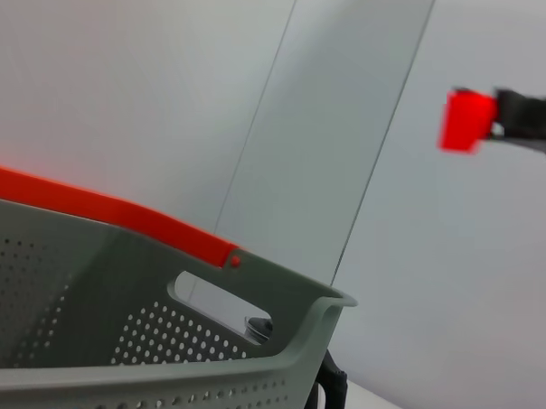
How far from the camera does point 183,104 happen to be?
21.31 inches

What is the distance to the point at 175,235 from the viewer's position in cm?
47.8

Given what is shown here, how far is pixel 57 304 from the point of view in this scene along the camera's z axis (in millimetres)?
462

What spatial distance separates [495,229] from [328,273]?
267 mm

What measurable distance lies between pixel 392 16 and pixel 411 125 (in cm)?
18.5

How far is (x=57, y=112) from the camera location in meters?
0.437

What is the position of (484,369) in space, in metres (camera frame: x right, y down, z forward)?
(0.322, 0.252, 0.847)

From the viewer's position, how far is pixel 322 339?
13.21 inches

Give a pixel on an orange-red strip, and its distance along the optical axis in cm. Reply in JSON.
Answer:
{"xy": [111, 209], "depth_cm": 48.0}

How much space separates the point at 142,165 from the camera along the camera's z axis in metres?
0.523

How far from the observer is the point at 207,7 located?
530 millimetres

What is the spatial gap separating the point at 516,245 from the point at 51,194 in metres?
0.681

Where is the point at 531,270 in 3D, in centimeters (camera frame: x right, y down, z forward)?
(38.5, 9.8, 83.0)

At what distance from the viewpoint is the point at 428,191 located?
0.904 meters

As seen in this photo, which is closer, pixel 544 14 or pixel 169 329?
pixel 169 329

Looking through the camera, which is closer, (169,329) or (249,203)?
(169,329)

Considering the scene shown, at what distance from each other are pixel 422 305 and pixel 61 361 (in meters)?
0.599

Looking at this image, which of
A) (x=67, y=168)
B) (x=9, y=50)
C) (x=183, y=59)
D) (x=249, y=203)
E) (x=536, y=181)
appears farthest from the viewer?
(x=536, y=181)
